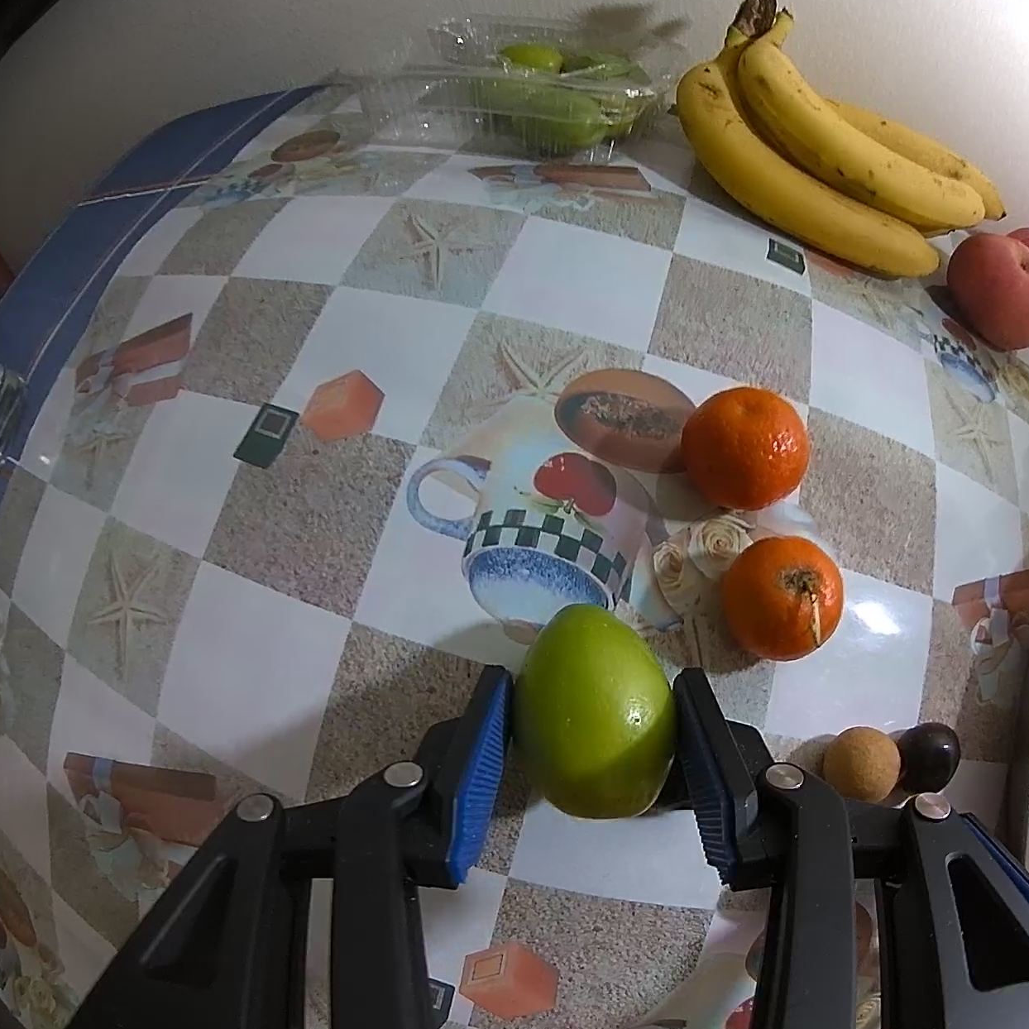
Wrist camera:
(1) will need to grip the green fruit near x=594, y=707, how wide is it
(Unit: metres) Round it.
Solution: The green fruit near x=594, y=707 has a width of 0.04 metres.
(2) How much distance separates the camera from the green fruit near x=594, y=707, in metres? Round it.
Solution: Along the camera's viewing axis, the green fruit near x=594, y=707 is 0.10 metres out.
